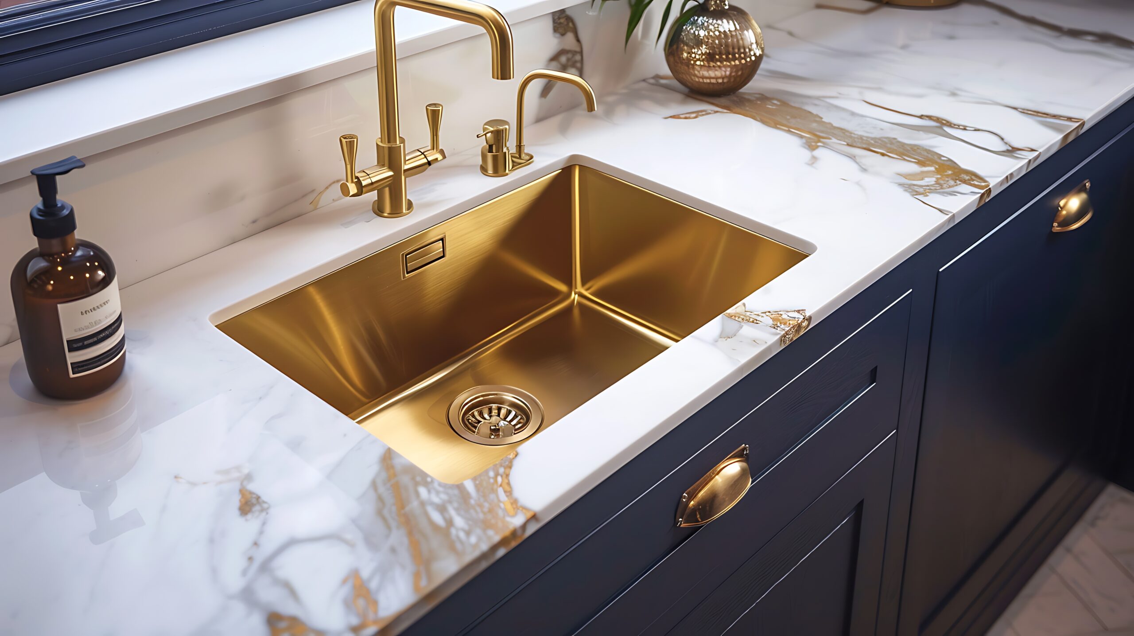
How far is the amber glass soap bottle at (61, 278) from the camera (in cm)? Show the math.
Edge pixels: (43, 165), (87, 398)
Real size: about 20.8 cm
Apparent size = sqrt((87 - 43)^2 + (398 - 165)^2) = 237 px
Focal length: about 920 px
Depth = focal length * real size / apparent size = 920 * 20.8 / 237 = 80.7 cm
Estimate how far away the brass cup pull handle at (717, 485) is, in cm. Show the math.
Edge pixels: (675, 524), (748, 465)
Real size: about 9.6 cm
Apparent size = sqrt((748 - 675)^2 + (524 - 465)^2) = 94 px
Depth = focal length * real size / apparent size = 920 * 9.6 / 94 = 94.0 cm
